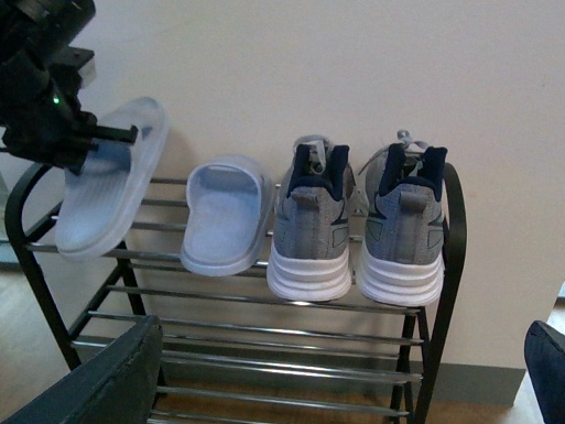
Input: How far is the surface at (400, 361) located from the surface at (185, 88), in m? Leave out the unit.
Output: 0.547
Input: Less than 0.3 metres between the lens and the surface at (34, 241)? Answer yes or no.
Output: no
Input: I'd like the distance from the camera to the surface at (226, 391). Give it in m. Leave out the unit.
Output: 0.898
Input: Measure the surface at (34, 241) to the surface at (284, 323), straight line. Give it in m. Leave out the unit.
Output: 0.411
